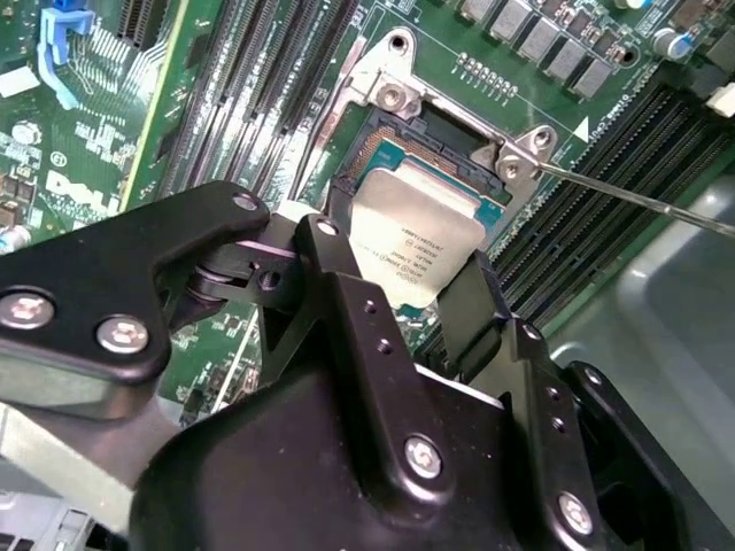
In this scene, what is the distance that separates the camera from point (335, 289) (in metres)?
0.089

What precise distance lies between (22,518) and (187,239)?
0.699 feet

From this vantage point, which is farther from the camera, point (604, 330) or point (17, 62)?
point (604, 330)

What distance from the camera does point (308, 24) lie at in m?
0.131

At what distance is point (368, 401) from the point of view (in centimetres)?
6.9

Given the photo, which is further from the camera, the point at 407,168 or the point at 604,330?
the point at 604,330

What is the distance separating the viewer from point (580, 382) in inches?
4.49

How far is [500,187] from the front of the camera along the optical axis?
0.155 m

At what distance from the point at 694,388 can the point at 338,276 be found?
123 millimetres

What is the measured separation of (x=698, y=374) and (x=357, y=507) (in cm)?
13.3

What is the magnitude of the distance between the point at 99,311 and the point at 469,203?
115mm

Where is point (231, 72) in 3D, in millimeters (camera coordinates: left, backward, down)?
(41, -138, -60)

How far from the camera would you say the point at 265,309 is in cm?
11.7

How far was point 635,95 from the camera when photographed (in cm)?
14.1

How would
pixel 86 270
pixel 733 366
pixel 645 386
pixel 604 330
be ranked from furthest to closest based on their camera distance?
1. pixel 604 330
2. pixel 645 386
3. pixel 733 366
4. pixel 86 270

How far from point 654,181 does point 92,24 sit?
7.26 inches

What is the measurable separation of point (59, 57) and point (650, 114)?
0.578 feet

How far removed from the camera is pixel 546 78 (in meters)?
0.138

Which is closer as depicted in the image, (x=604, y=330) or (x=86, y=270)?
(x=86, y=270)

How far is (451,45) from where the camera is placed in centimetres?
13.4

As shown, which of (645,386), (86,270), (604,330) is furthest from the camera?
(604,330)

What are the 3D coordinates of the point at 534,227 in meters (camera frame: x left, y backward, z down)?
(-0.061, -0.163, -0.016)

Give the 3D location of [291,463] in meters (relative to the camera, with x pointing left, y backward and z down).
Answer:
(0.010, -0.061, 0.026)
